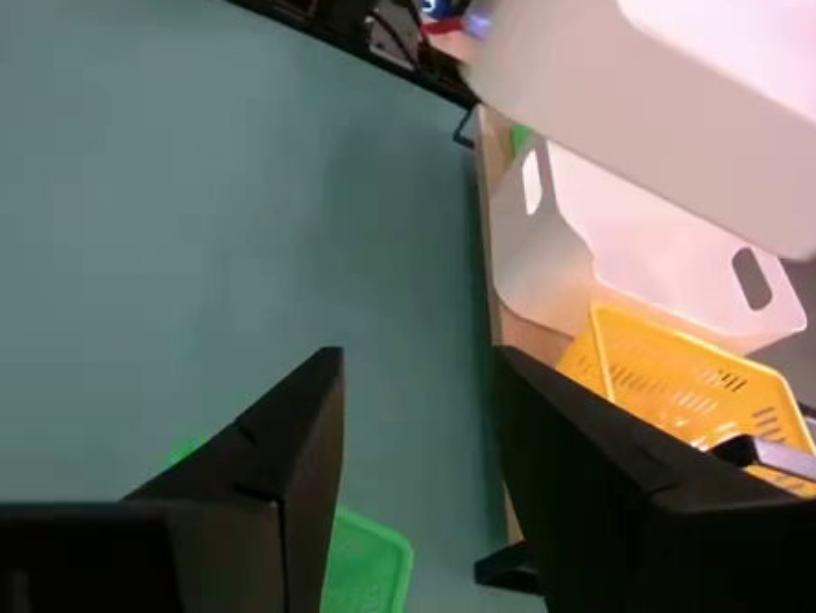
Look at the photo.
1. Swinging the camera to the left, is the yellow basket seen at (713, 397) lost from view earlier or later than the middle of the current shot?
earlier
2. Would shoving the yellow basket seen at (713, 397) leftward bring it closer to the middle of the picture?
yes
